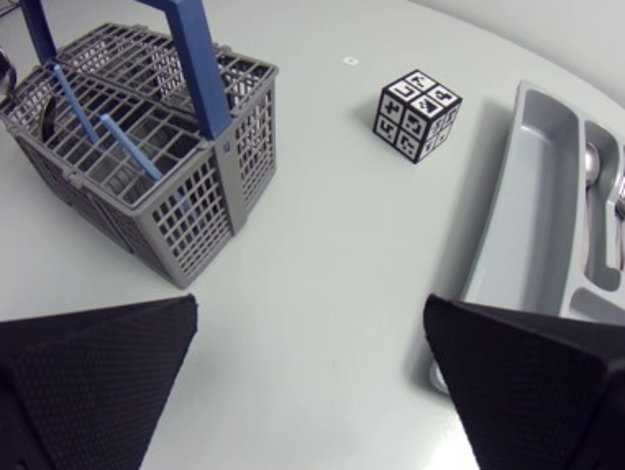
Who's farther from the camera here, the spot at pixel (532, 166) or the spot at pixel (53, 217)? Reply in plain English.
I think the spot at pixel (532, 166).
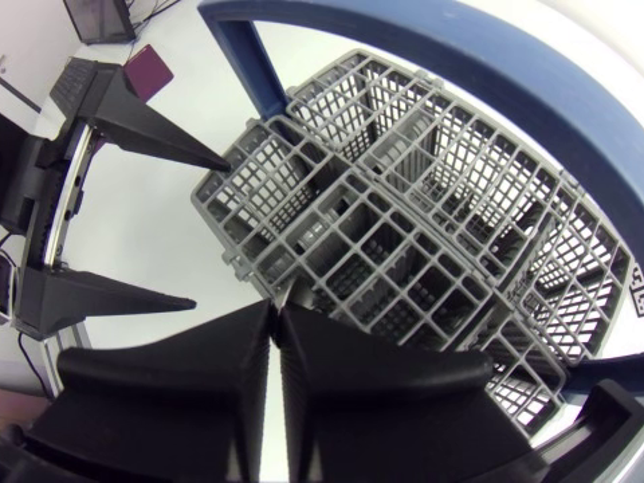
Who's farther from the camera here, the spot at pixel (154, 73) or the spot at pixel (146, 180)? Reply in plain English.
I think the spot at pixel (154, 73).
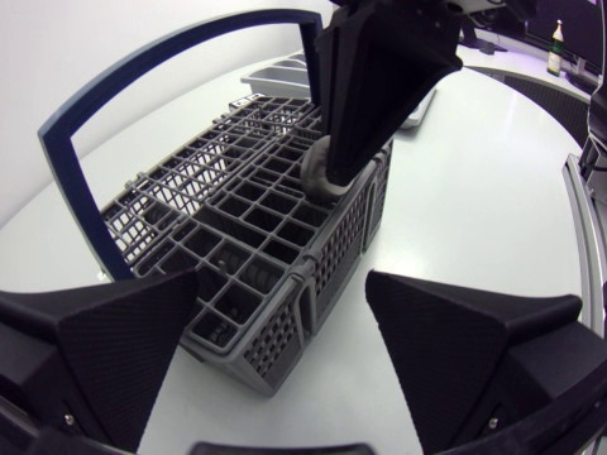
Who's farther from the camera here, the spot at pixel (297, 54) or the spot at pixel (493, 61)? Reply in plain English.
I think the spot at pixel (493, 61).
